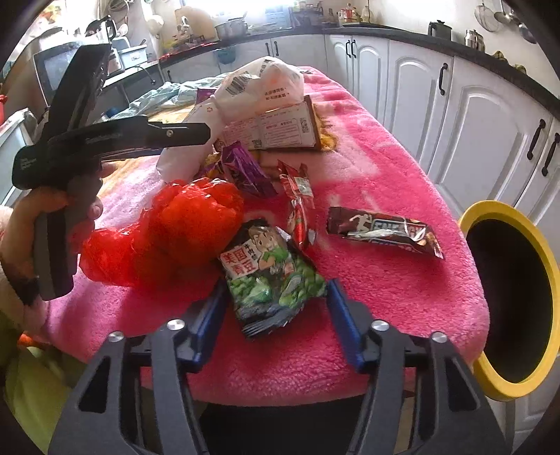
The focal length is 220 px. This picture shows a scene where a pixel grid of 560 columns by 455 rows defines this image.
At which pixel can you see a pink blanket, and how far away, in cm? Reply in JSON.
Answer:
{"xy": [385, 168], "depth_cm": 18.2}

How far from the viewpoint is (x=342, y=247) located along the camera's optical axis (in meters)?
0.136

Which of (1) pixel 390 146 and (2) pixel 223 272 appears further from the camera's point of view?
(1) pixel 390 146

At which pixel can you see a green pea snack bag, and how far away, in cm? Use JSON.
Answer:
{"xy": [270, 273], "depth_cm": 12.1}

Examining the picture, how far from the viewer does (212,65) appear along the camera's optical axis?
1182mm

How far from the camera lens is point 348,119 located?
0.825ft

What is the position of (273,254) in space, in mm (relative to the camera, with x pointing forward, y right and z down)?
(128, -2, 14)

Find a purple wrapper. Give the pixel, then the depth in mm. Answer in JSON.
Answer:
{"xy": [245, 172], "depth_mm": 158}

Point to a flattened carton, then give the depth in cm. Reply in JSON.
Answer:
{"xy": [280, 130], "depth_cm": 20.1}

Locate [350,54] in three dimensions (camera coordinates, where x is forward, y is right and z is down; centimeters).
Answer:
(93.3, 44.8, -108.8)

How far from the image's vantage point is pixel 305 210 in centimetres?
13.1

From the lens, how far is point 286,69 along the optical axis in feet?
0.522

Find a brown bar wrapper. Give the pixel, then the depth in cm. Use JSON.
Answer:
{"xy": [382, 231], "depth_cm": 12.8}

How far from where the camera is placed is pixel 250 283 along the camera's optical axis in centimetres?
11.7

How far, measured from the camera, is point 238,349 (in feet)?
0.335

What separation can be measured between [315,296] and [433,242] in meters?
0.088

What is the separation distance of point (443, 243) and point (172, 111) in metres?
0.565

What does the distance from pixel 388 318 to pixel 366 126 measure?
0.230 metres

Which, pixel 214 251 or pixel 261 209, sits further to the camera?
pixel 261 209

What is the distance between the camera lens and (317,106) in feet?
0.912

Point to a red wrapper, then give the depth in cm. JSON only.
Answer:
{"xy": [298, 207], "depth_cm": 13.1}

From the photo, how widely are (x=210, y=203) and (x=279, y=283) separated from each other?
5.8 centimetres

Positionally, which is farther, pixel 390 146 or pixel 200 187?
pixel 390 146
